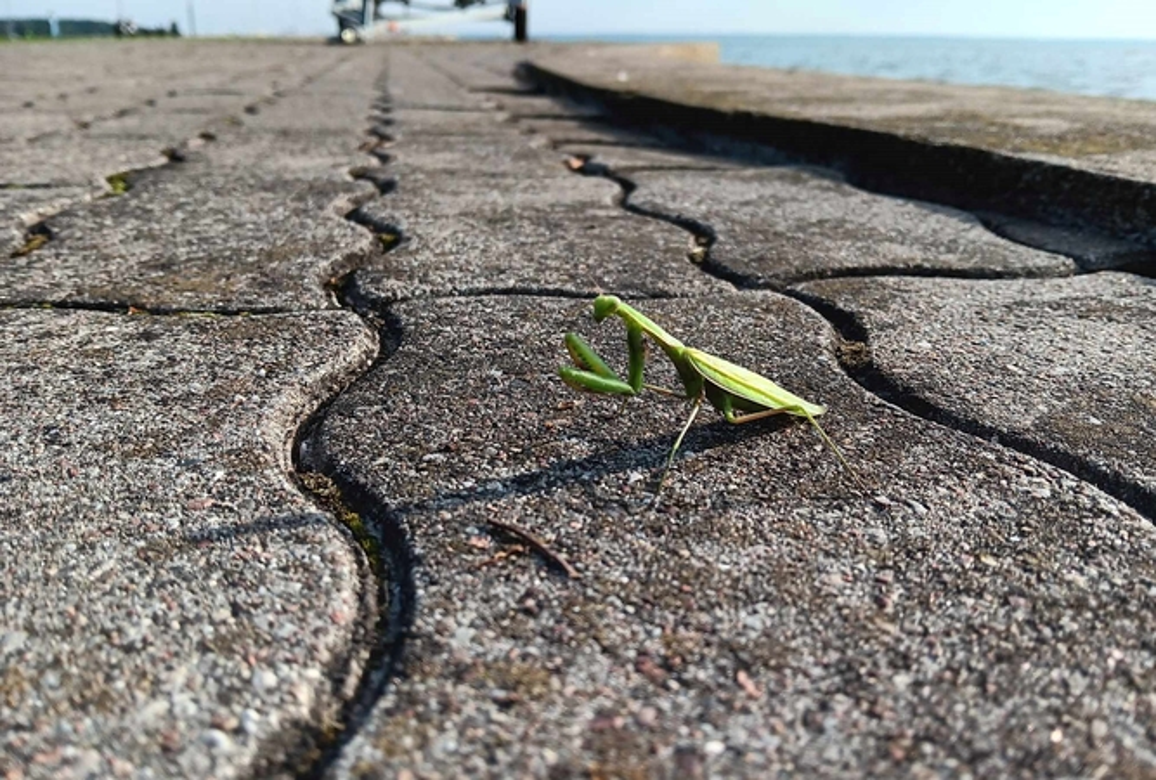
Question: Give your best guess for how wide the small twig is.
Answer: ~0.2 centimeters

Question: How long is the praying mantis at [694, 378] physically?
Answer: ~6.2 centimeters

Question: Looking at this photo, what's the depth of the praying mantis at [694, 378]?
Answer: ~28.6 centimeters

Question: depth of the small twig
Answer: ~25.0 centimeters

